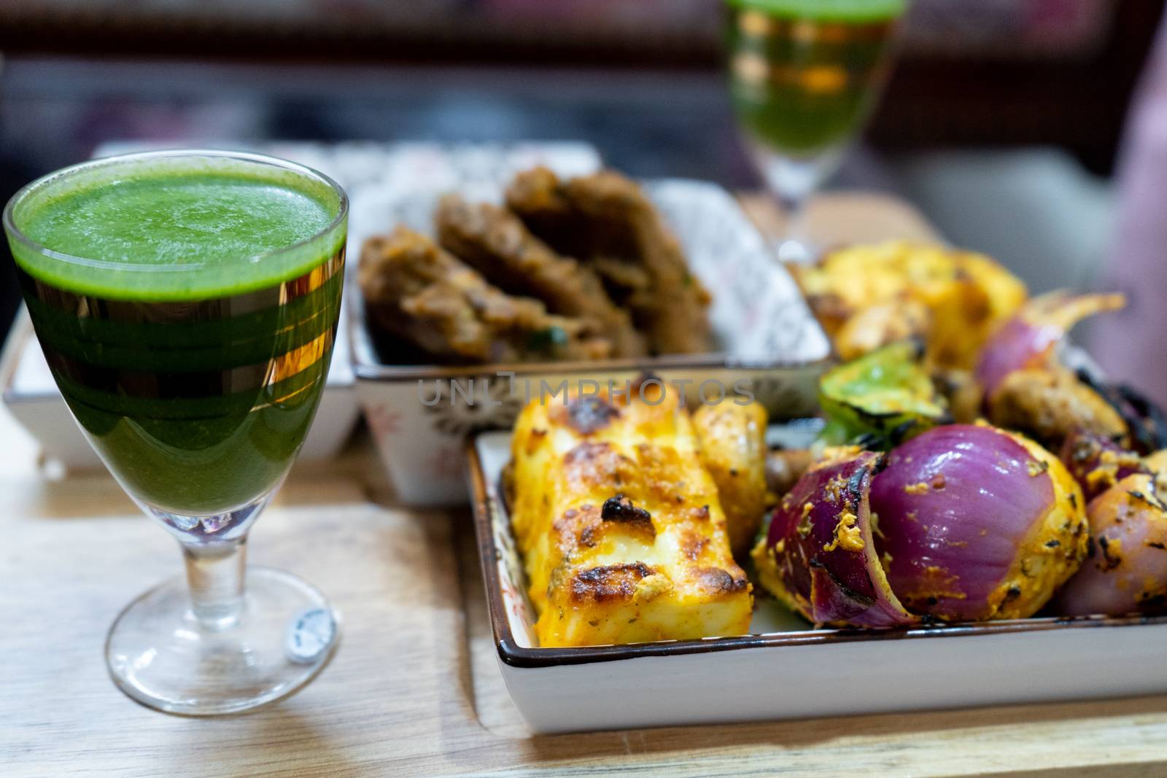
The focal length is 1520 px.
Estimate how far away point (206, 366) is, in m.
0.271
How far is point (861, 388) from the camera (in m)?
0.335
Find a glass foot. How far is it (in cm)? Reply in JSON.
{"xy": [222, 647], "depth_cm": 31.3}
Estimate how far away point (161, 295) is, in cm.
26.2
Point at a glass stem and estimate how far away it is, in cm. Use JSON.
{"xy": [216, 581], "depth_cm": 31.3}
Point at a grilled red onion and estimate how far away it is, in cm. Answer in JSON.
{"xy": [976, 523], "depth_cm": 29.2}
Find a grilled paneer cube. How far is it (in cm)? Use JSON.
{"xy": [622, 524], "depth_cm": 29.6}
